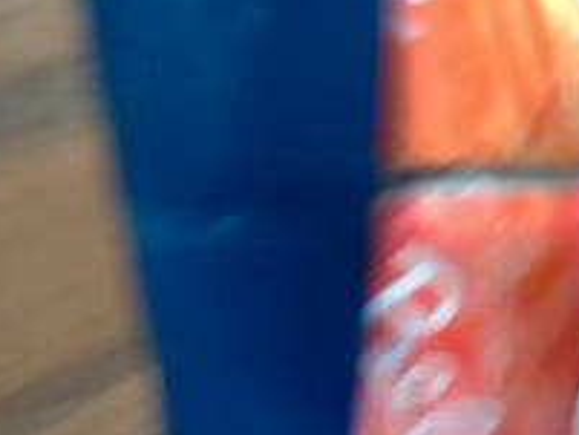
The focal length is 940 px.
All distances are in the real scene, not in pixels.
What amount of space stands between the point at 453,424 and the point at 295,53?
41 mm

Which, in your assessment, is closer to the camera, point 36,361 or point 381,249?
point 381,249

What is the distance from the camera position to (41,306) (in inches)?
6.22

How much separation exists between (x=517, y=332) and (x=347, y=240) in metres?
0.020

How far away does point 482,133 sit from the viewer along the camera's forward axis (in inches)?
3.43

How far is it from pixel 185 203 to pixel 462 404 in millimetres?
35

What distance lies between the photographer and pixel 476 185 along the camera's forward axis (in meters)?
0.088

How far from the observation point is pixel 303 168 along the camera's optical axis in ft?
0.292

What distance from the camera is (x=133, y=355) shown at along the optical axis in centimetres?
16.0

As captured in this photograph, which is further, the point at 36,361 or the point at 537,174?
the point at 36,361

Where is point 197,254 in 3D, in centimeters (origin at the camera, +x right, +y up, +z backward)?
(-0.9, -0.4, -9.3)

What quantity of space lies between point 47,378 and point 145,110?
0.086m

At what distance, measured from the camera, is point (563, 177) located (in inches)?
3.48

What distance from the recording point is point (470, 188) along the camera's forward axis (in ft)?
0.291

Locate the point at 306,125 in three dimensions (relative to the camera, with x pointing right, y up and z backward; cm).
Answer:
(0.2, 0.8, -8.8)

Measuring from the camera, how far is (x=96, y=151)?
15.0 centimetres

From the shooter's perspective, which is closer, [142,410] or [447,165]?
[447,165]

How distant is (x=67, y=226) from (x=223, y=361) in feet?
0.213

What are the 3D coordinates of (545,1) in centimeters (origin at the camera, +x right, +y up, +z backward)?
(2.3, 1.9, -8.3)

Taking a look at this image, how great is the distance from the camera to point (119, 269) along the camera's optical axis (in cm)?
15.6
